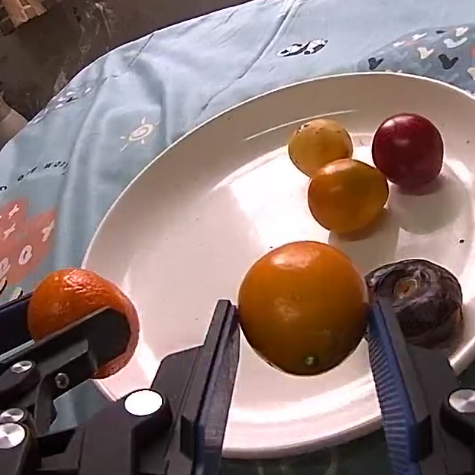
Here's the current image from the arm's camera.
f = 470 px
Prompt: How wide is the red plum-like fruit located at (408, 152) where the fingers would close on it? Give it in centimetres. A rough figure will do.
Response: 4 cm

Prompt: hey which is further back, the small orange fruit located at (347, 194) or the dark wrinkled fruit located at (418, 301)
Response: The small orange fruit

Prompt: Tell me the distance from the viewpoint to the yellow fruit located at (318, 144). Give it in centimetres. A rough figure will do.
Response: 27 cm

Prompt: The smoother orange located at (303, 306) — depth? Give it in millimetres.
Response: 112 mm

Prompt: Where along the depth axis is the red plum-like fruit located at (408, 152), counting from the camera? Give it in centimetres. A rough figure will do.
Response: 24 cm

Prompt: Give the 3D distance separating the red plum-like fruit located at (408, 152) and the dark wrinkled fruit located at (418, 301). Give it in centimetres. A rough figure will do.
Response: 9 cm

